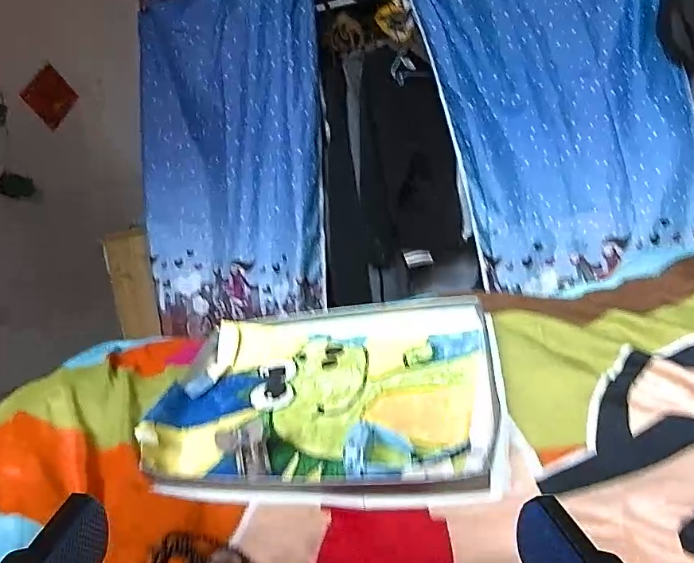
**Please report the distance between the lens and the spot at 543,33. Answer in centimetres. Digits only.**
108

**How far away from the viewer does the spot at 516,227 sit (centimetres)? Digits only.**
118

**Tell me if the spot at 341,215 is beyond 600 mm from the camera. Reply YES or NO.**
YES

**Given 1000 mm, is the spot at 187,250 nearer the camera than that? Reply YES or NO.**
NO

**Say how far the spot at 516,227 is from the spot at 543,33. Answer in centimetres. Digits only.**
53

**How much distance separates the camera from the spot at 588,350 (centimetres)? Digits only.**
49

